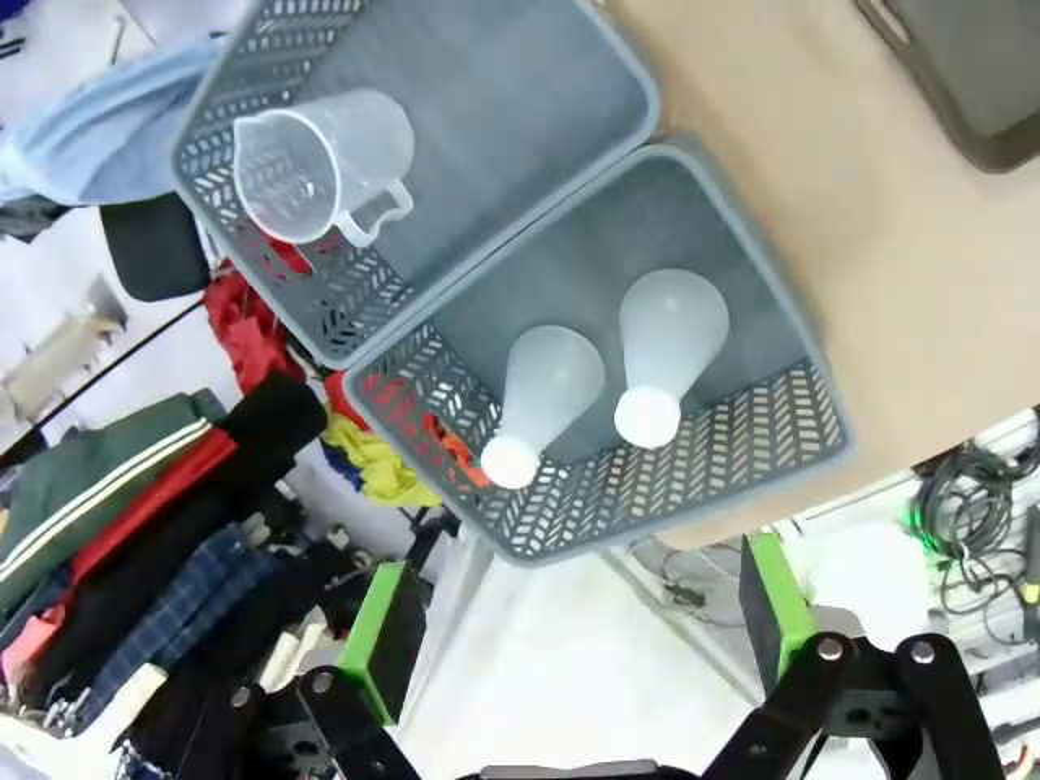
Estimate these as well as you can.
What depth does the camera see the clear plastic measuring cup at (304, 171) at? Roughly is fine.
16 inches

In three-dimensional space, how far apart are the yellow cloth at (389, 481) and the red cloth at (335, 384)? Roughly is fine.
13 inches

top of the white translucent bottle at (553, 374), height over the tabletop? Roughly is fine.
6 inches

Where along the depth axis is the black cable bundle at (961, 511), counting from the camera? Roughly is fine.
23 inches

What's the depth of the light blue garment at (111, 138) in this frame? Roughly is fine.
38 inches

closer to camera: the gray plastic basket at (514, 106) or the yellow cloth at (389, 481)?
The gray plastic basket

